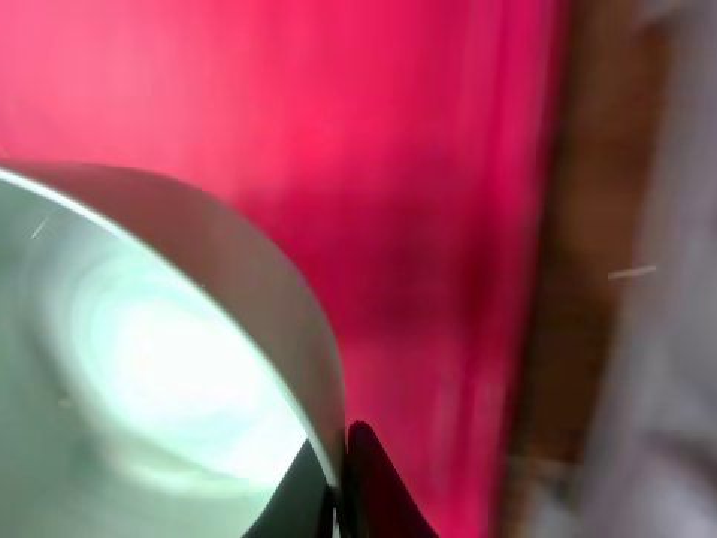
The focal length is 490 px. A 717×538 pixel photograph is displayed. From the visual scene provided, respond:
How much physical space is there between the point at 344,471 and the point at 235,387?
0.179 ft

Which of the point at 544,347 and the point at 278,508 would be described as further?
the point at 544,347

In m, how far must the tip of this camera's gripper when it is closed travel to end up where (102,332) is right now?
0.070

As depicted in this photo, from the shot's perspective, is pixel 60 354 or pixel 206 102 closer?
pixel 60 354

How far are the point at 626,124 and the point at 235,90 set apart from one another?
0.391 ft

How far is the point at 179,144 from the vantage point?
0.162 m

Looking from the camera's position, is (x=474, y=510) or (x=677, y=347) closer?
(x=677, y=347)

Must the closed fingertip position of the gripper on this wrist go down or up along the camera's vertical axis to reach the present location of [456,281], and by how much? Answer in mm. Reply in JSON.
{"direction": "up", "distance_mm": 30}

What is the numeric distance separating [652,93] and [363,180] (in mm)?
86

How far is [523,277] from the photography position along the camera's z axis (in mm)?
156

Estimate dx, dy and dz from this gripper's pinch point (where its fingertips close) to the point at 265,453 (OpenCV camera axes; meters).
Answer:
(-0.021, 0.014, 0.032)

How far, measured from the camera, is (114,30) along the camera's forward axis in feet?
0.513

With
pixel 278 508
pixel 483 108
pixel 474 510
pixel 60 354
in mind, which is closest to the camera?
pixel 278 508

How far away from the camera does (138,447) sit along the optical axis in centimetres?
12.9

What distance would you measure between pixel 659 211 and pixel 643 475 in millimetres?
89

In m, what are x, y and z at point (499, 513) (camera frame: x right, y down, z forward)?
(0.051, 0.088, 0.177)

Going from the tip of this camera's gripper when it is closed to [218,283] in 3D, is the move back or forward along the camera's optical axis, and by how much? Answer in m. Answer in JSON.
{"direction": "back", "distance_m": 0.026}

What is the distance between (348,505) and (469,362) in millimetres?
103

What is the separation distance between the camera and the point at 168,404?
0.126m

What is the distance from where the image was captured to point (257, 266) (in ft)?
0.269

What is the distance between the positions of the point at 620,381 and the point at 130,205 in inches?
6.11

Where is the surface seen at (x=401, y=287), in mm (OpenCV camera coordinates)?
(14, 6, 163)

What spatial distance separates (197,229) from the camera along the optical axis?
76 millimetres

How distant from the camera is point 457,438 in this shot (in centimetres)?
17.4

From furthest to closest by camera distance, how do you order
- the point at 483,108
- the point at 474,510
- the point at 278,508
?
the point at 474,510 > the point at 483,108 > the point at 278,508

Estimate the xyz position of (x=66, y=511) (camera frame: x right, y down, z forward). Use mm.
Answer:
(-74, 62, 119)

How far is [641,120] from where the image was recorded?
0.140 m
